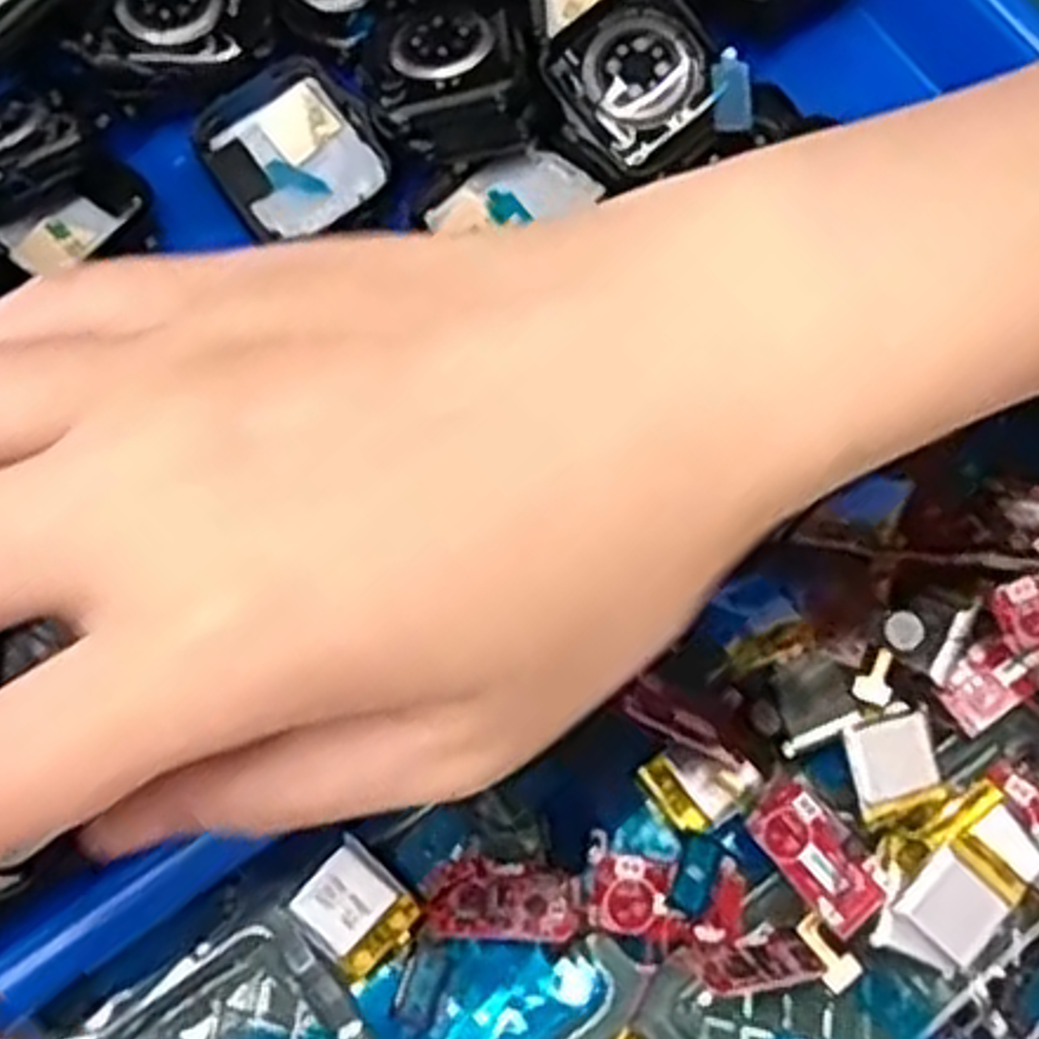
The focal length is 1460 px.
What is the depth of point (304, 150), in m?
0.334
